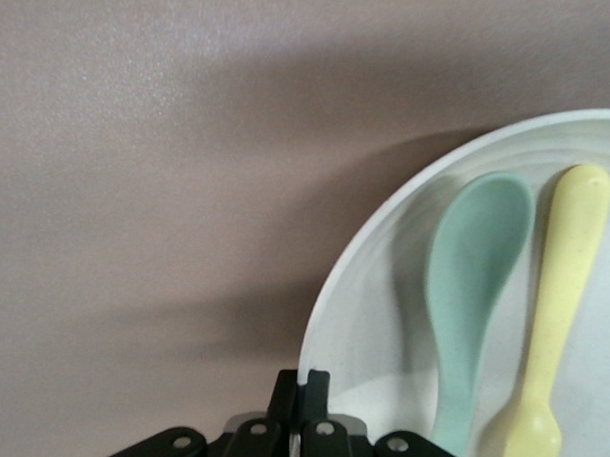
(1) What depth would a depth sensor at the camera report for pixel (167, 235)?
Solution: 17 centimetres or so.
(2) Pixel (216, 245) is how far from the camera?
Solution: 17 centimetres, roughly.
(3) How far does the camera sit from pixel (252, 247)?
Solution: Pixel (252, 247) sits about 17 centimetres away.
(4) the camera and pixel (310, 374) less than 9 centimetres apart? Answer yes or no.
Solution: no
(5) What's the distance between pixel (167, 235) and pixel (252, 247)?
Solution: 3 centimetres
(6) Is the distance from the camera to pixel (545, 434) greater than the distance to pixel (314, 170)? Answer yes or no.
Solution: yes
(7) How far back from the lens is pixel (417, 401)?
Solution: I'd estimate 20 centimetres.
